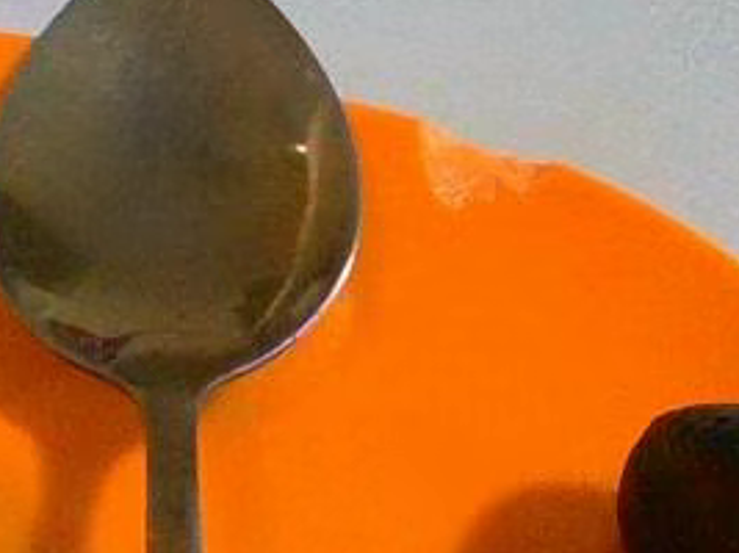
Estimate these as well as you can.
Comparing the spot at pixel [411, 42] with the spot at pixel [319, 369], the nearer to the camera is the spot at pixel [319, 369].
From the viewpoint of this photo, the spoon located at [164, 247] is 4.4 inches away.
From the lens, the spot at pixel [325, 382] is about 4.5 inches away.
